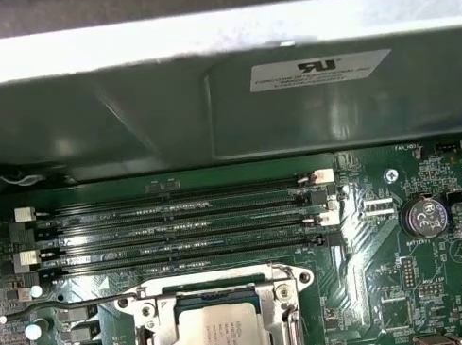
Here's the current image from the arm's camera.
Tell me how wide the coin battery is. Tell me briefly. Answer: I'd put it at 2.4 centimeters.
Let me check the distance from the coin battery at (424,217) to the cpu cover at (288,323). Tell me briefly. Answer: roughly 8.8 centimeters
